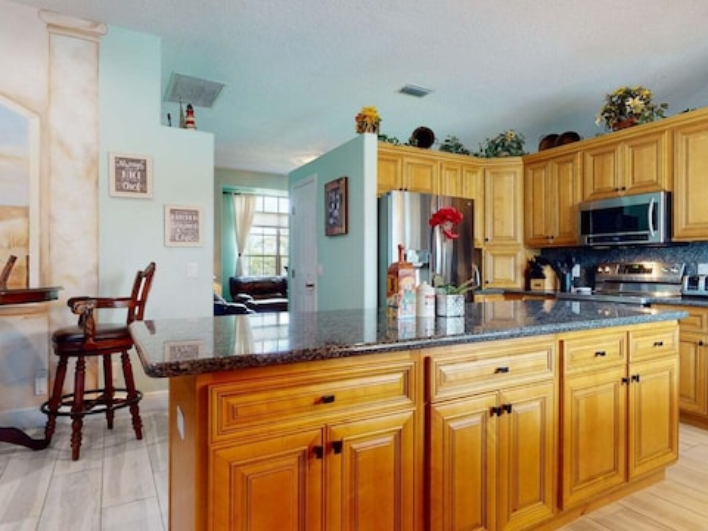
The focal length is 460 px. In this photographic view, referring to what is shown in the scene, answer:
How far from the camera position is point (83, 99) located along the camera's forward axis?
3.30m

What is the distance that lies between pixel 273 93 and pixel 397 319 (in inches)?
131

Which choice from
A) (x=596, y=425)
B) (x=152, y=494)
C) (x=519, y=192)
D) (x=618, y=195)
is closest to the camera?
(x=596, y=425)

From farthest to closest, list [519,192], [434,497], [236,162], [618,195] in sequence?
[236,162] → [519,192] → [618,195] → [434,497]

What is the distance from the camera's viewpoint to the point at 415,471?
1456 mm

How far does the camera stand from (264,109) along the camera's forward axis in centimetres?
492

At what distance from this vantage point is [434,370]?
4.87ft

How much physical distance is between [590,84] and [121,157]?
12.8 feet

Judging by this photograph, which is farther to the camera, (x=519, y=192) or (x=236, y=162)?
(x=236, y=162)

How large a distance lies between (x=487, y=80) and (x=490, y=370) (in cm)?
317

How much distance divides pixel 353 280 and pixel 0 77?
2.80 meters

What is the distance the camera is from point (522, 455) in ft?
5.49

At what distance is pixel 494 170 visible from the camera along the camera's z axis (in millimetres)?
4750

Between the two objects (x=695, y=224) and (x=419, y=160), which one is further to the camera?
(x=419, y=160)

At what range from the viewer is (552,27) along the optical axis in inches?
121

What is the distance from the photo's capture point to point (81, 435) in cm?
280

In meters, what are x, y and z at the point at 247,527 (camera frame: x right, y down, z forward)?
(-0.27, 0.68, 1.21)

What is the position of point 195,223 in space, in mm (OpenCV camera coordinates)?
(-1224, -326, 3655)

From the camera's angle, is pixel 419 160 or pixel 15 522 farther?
pixel 419 160

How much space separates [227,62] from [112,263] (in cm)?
181

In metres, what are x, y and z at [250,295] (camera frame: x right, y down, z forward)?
(-1.78, 0.52, 8.09)

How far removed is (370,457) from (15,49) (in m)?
3.46

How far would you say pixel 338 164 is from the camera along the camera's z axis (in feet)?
14.3
